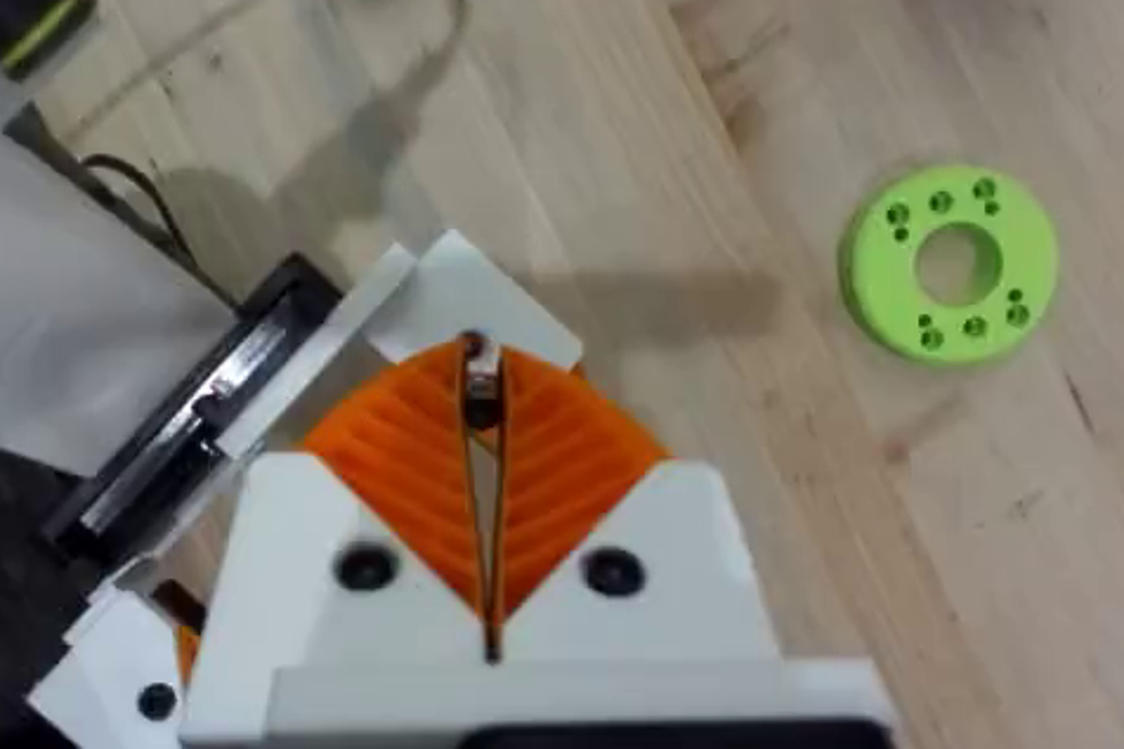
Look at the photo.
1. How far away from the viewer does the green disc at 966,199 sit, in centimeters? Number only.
37.6
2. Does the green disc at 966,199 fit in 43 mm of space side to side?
nope
